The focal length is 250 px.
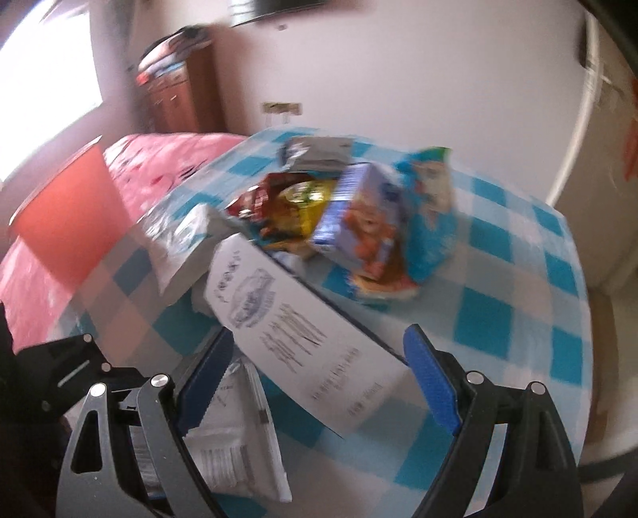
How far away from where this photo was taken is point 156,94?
1502 millimetres

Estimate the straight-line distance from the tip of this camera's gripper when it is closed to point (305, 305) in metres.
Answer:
0.017

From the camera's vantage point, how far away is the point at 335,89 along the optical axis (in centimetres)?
121.5

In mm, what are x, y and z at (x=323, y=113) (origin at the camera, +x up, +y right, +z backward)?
(975, 13, -1383)

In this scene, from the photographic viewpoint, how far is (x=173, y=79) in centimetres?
129.8

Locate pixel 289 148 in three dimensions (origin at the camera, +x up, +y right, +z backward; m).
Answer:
(0.105, -0.030, -0.207)

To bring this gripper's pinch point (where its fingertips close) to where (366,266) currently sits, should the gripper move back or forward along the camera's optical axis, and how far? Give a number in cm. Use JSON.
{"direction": "forward", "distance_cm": 5.1}

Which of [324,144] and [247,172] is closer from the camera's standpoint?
[324,144]

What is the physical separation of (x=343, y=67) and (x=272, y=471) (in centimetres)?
159.1

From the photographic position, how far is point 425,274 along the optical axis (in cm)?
19.3

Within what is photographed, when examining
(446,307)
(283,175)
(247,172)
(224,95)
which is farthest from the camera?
(224,95)

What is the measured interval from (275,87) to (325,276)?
1.735 m

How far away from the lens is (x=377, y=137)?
1.328 meters

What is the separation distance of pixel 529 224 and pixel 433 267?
0.218 metres

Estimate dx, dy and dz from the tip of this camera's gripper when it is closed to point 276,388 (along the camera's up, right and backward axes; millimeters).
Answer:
(-53, -33, -28)

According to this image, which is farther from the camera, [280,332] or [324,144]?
[324,144]

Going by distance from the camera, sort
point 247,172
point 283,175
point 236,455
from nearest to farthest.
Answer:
point 236,455 → point 283,175 → point 247,172

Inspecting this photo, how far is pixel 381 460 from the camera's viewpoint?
0.121 meters

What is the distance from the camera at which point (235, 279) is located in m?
0.154

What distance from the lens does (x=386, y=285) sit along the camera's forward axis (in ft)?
0.633

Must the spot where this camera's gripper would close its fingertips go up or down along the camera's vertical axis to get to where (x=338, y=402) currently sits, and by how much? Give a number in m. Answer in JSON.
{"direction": "down", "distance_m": 0.033}

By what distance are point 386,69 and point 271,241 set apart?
131.9 cm

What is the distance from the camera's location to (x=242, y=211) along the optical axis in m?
0.246

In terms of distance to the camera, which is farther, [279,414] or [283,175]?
[283,175]

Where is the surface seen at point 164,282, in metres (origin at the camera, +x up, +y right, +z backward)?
(-0.016, -0.132, -0.177)

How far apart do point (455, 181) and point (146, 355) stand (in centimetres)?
43.9

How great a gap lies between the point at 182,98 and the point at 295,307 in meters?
2.193
